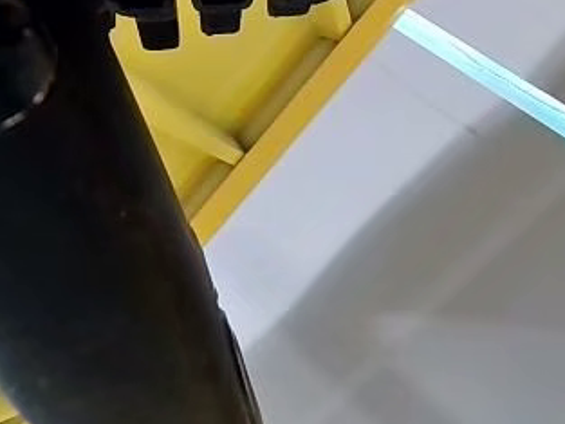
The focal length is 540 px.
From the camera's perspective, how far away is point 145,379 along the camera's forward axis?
0.068m

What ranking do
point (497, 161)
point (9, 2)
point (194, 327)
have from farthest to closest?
point (497, 161) > point (194, 327) > point (9, 2)

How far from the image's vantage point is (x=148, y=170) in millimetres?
62

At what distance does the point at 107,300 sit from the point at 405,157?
2.298ft

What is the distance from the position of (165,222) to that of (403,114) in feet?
2.305

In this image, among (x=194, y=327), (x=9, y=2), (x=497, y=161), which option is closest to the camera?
(x=9, y=2)

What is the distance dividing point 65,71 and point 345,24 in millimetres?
369

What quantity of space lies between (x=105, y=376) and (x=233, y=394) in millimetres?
22

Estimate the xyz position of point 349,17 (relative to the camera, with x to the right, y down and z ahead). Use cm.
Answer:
(4.4, -13.6, 39.1)

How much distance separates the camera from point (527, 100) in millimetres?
714

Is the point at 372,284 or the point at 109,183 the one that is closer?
the point at 109,183

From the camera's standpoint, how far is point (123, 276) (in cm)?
6.0

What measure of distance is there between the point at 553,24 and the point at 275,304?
477 millimetres

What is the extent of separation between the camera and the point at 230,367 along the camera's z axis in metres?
0.079

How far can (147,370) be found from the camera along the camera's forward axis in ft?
0.222

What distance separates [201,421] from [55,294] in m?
0.031

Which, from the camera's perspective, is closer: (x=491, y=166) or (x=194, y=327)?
(x=194, y=327)

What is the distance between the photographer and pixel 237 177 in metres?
0.420

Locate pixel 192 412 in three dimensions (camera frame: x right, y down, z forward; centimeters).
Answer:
(-1.3, 2.7, 7.5)

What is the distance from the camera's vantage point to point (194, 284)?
6.9cm

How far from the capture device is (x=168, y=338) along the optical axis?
0.067 metres

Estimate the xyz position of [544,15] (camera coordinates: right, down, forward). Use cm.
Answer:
(30.0, -23.4, 71.0)

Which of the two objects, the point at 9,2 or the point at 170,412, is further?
the point at 170,412
